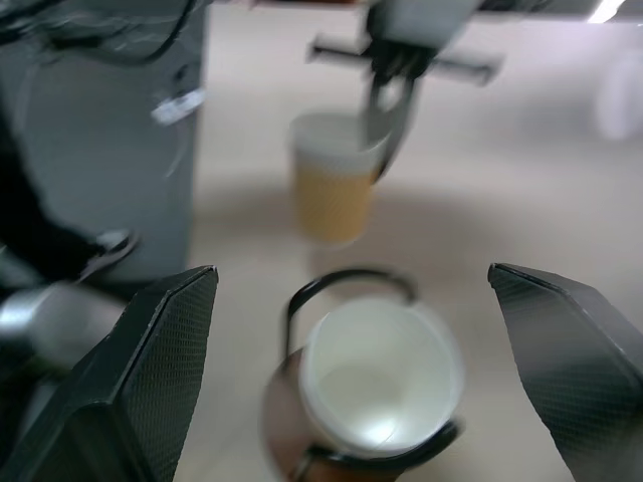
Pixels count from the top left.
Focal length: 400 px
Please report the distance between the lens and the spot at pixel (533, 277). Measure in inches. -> around 3.3 inches
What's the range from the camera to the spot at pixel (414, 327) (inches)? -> around 8.5 inches
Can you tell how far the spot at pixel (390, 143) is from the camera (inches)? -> around 10.6 inches
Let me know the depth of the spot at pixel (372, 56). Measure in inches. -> around 10.1 inches
